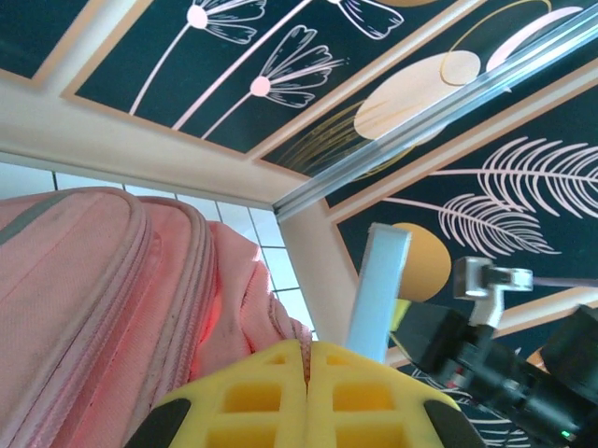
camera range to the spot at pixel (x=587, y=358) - 11.8 inches
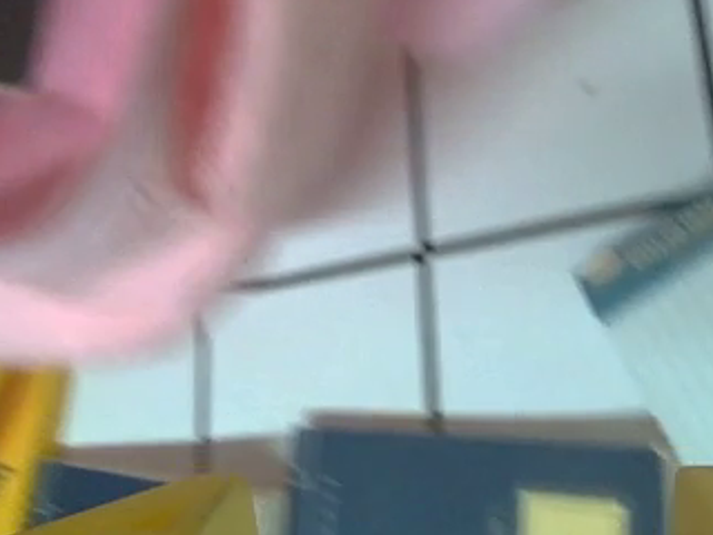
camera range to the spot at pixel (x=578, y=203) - 10.2 inches
